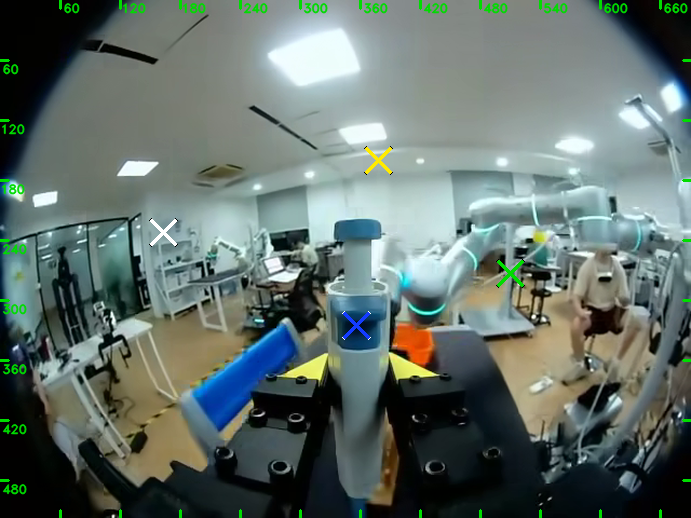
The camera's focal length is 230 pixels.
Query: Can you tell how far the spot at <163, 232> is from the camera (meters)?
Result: about 3.25 metres
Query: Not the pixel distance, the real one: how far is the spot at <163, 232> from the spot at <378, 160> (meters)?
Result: about 4.51 metres
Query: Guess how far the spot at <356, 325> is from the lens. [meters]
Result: about 0.08 metres
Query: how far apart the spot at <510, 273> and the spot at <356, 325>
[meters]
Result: about 2.79 metres
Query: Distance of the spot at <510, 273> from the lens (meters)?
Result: about 2.23 metres
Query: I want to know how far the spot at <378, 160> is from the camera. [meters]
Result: about 4.13 metres
